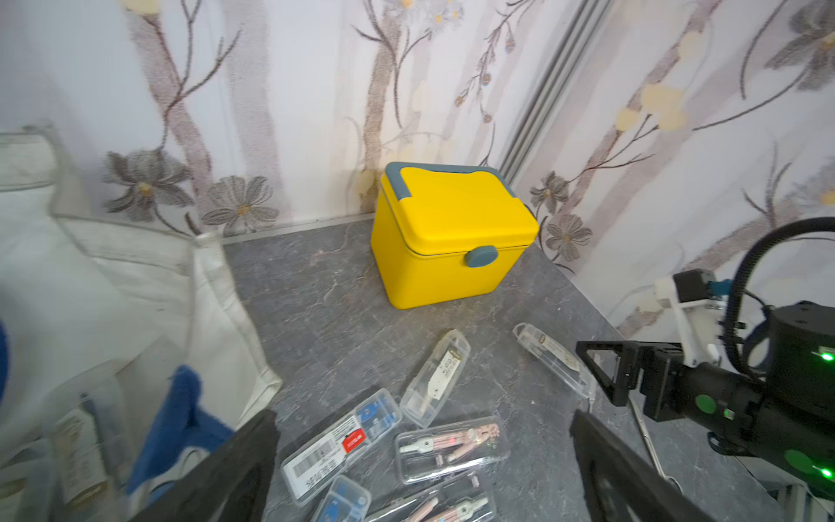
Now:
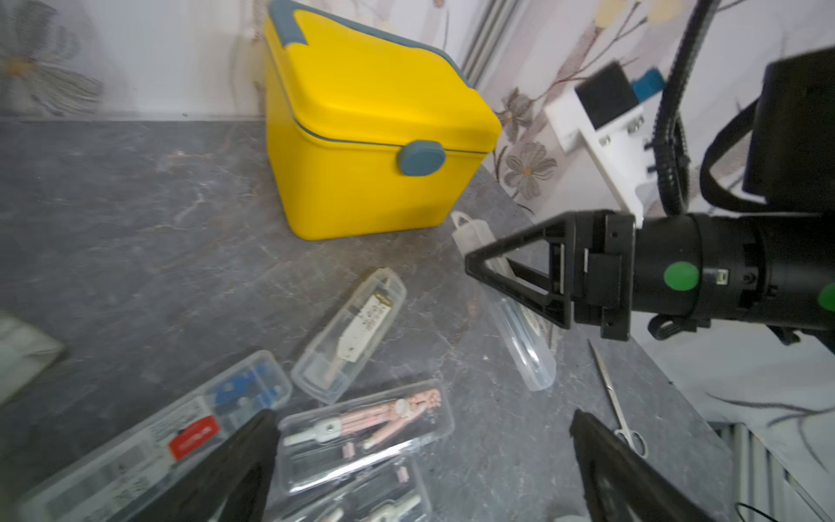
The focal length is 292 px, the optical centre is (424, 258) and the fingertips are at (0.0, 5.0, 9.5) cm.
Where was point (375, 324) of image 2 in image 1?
[450, 373]
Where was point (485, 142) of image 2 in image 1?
[527, 239]
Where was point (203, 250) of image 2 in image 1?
[340, 319]
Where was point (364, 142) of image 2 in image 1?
[445, 253]
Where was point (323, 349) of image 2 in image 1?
[418, 389]
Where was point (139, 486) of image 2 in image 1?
[331, 465]
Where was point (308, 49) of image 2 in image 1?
[413, 199]
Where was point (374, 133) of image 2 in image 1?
[452, 247]
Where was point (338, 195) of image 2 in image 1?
[425, 283]
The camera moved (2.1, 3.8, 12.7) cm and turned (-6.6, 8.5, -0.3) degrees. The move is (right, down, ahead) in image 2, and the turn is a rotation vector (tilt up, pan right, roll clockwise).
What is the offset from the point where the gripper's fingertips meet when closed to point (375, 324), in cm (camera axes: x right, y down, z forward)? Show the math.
Match in image 1: (450, 373)
Lens distortion: small
Corrected for the turn = (450, 373) rotated by (6.6, -8.5, 0.3) degrees = (406, 335)
Shift in x = 406 - 375 = 31 px
Pixels from centre = 406 - 424 = -18 px
Depth = (focal length * move right - pixels from centre * move ahead) / shift = (292 * 2.1 - (-18) * 12.7) / 31 = (613.2 - (-228.6)) / 31 = 841.8 / 31 = 27.2 cm
Right of the camera ≈ -4.6 cm
Down from the camera ≈ 5.7 cm
From the fingertips = (right, down, depth) - fingertips = (-4.6, 5.7, 27.2) - (0.0, 5.0, 9.5) = (-4.6, 0.7, 17.7) cm
Between the fingers? no
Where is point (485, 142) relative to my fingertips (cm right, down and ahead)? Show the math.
Match in image 1: (527, 239)
Lens distortion: small, but non-square pixels can throw off triangulation
Estimated depth ≈ 29.9 cm
Right of the camera ≈ 6.2 cm
Down from the camera ≈ -11.1 cm
From the fingertips = (right, down, depth) - fingertips = (6.2, -11.1, 29.9) - (0.0, 5.0, 9.5) = (6.2, -16.1, 20.4) cm
Between the fingers? no
